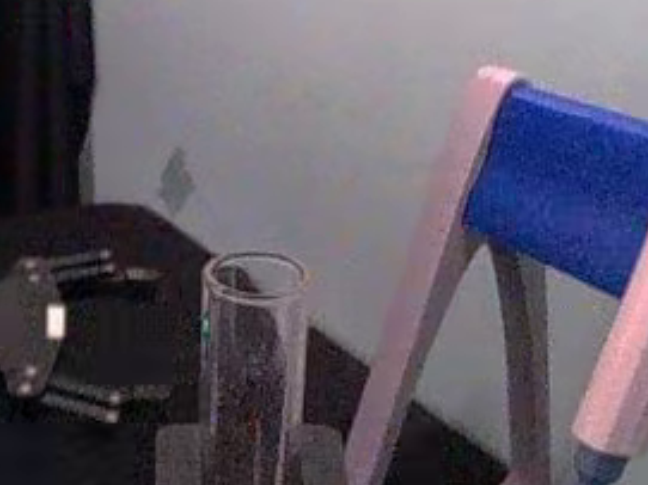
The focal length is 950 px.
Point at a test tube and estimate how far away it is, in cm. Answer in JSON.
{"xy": [249, 476], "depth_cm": 14.1}
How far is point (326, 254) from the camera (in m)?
0.75
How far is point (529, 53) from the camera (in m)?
0.54
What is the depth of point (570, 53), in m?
0.52
